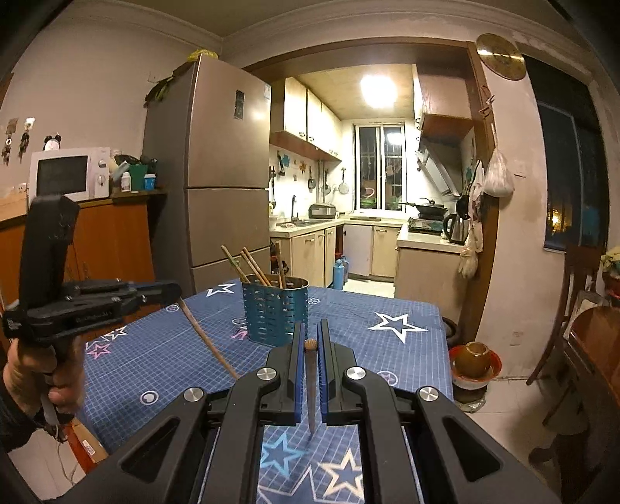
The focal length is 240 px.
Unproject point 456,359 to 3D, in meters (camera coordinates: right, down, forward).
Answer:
(0.799, 0.516, 1.045)

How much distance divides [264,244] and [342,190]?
7.735ft

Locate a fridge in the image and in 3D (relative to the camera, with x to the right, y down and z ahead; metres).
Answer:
(209, 175), at (-0.448, -0.402, 0.960)

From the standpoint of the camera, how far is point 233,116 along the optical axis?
994 mm

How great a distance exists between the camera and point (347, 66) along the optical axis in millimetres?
1263

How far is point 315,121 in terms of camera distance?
2.294 meters

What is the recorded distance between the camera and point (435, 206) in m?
1.832

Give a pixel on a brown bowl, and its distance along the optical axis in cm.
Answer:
[475,357], 93.6 cm

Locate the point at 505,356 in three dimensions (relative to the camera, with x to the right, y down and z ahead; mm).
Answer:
(1251, 585, 1050)

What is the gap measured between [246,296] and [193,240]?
0.619 metres

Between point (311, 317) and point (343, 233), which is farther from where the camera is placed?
point (343, 233)

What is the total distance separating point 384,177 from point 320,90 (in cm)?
160.3

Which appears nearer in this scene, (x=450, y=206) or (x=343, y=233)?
(x=450, y=206)

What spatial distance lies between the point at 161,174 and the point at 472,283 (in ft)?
6.121

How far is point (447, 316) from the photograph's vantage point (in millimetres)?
1450

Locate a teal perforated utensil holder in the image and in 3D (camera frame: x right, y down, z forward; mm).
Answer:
(275, 312), at (-66, 95, 462)

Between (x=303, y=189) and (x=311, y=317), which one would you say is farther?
(x=303, y=189)

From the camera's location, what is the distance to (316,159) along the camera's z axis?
322.0cm

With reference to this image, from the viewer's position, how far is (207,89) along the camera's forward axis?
81.4cm

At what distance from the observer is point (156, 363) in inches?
15.26
